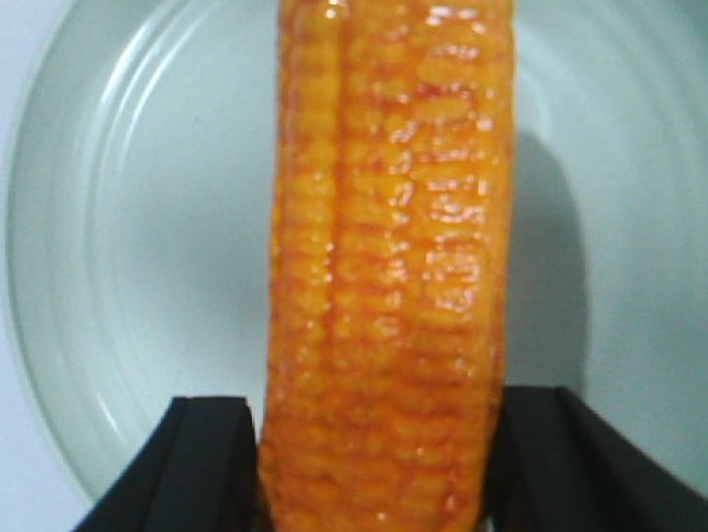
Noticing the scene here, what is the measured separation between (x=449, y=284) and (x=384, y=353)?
1.4cm

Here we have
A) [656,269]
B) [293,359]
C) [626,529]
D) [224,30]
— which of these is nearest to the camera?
[626,529]

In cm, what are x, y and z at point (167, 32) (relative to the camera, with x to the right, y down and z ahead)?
(-5.3, -6.6, 19.5)

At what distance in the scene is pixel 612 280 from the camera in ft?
0.52

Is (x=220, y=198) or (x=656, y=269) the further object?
(x=220, y=198)

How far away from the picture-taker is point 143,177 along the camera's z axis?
0.20 m

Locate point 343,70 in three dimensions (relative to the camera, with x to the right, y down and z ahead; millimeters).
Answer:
(-2, -28, 99)

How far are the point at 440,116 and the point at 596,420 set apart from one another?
0.05 metres

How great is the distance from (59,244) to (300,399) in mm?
121

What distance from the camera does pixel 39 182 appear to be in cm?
19.1

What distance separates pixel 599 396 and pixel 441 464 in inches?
2.94

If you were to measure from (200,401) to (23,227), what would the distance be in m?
0.11

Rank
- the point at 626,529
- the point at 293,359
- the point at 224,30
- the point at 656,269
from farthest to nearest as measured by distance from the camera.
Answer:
the point at 224,30, the point at 656,269, the point at 293,359, the point at 626,529

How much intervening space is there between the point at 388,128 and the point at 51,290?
133mm

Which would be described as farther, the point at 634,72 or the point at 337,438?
the point at 634,72

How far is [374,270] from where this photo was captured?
0.322ft

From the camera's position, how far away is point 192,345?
0.645 feet

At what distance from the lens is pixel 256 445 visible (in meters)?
0.11

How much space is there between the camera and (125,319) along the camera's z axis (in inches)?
7.84

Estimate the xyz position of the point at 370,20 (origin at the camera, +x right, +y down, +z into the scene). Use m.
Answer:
(0.002, -0.035, 0.098)

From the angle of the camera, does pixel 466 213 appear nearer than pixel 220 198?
Yes

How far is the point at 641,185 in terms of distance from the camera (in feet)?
0.52

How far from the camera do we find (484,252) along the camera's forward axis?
99mm
